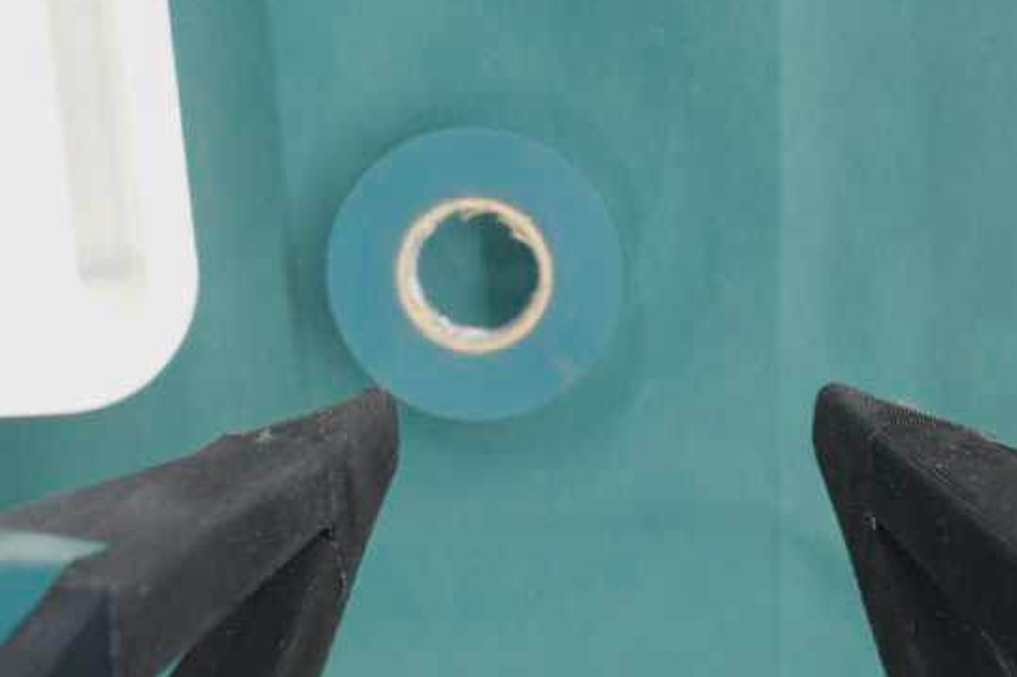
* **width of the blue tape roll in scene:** 71 mm.
